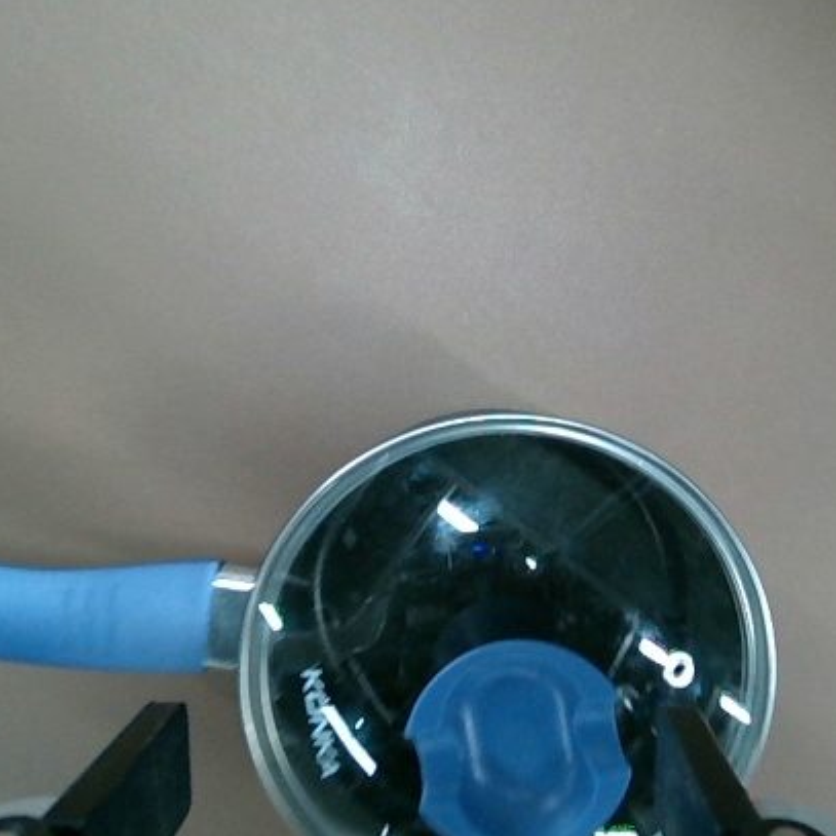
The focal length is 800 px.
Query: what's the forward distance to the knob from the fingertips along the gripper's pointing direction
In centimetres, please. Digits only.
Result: 4.3
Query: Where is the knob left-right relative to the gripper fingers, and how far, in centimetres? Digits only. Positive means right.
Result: 1.9
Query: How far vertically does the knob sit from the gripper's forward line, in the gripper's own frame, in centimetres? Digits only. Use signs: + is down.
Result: 2.9
